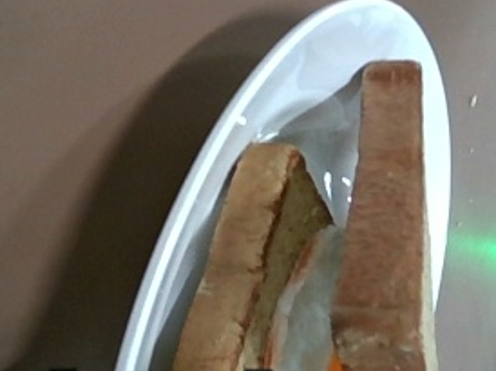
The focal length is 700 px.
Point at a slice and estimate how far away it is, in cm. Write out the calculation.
Pixel: (382, 312)
Edge pixels: (338, 278), (429, 273)
Apparent span = sqrt((429 - 338)**2 + (278 - 273)**2) = 91 px
True span ~ 2.1 cm
Distance = focal length * true span / apparent span = 700 * 2.1 / 91 = 16.2 cm
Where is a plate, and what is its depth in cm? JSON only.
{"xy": [301, 95], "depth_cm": 21.5}
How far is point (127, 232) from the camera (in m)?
0.181
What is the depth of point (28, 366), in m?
0.159
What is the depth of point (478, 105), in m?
0.477
